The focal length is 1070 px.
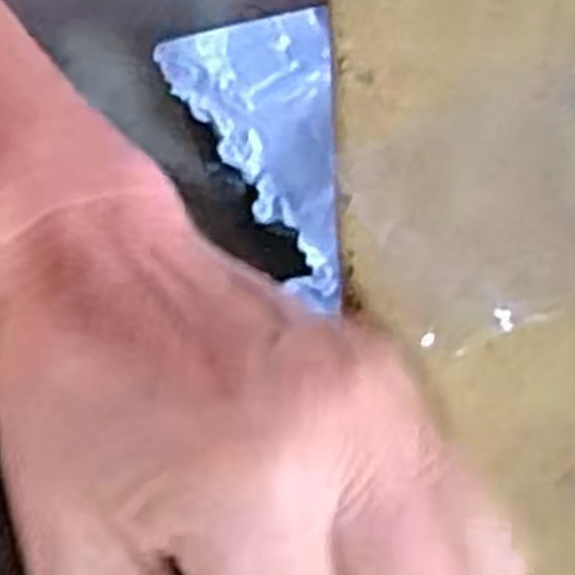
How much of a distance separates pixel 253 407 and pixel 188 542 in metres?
0.025

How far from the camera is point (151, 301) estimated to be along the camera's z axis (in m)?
0.219

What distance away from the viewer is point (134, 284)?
222 millimetres

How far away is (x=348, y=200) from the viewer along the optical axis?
1.024ft

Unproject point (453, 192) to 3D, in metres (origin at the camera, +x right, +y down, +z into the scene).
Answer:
(0.049, -0.028, 0.313)

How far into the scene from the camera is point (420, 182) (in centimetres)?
31.3

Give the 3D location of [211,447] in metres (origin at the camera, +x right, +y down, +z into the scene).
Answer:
(-0.013, 0.028, 0.191)

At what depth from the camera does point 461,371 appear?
11.39 inches

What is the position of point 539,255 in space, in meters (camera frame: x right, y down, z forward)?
(0.073, -0.009, 0.306)

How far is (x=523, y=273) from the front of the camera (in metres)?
0.303

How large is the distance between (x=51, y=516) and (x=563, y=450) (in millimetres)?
137

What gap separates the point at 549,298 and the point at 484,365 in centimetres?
2.9

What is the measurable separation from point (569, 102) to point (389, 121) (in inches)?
2.29

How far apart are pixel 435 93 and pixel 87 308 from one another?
0.154 metres

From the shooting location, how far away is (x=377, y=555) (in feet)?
0.644

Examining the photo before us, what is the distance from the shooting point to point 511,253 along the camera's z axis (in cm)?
30.6

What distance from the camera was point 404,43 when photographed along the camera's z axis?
1.106 feet
